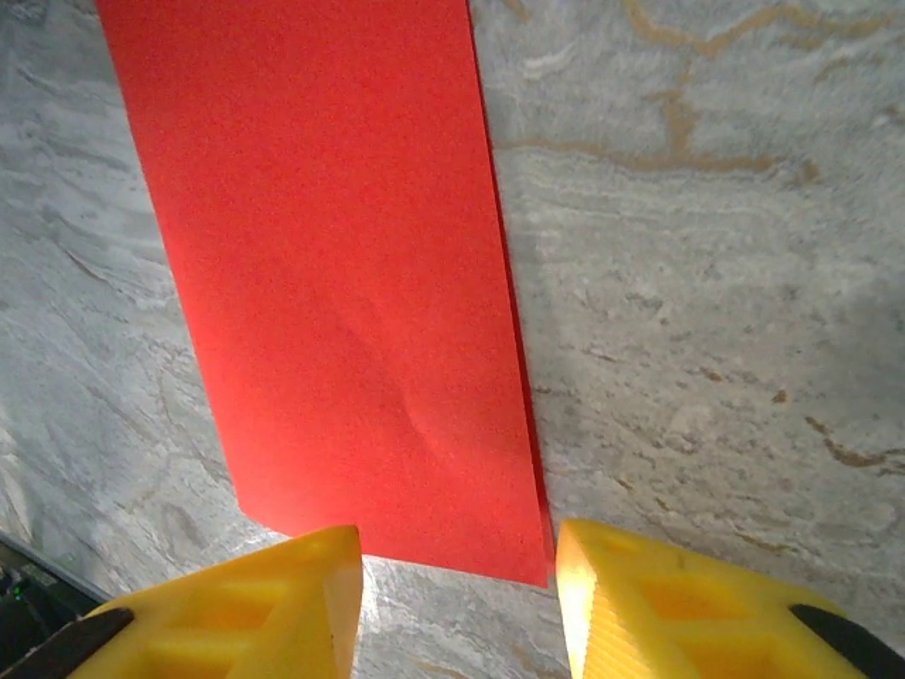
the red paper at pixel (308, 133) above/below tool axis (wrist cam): up: 2.5 in
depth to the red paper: 4.3 in
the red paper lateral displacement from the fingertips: left: 1.2 in
